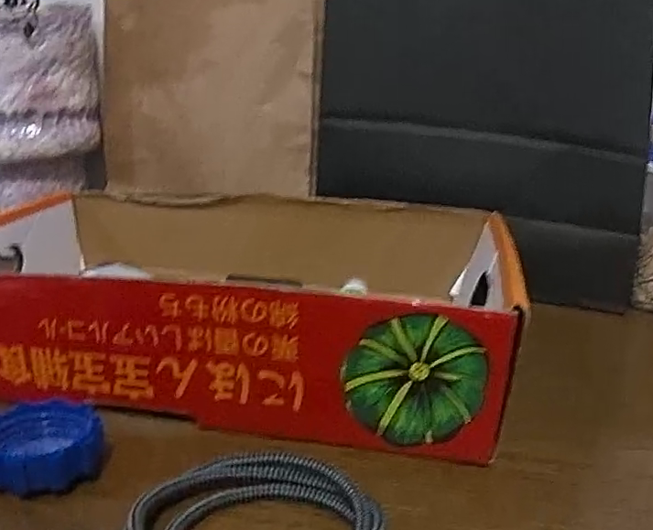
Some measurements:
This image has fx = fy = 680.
Going by depth from the camera, is the spot at pixel <23, 418> the nearer one relative to the spot at pixel <444, 232>? (Y/N)
Y
Figure out the depth difference between the spot at pixel <477, 265> and the closer spot at pixel <311, 397>
Use mm. Reply in plain English.
Estimated 160 mm.
Please determine how far apart the spot at pixel <477, 265> and the spot at pixel <558, 34> are. Use mm. Reply in plain English.
~197 mm
Which is farther out, the spot at pixel <223, 367> or the spot at pixel <558, 34>? Reply in plain English.
Probably the spot at pixel <558, 34>.
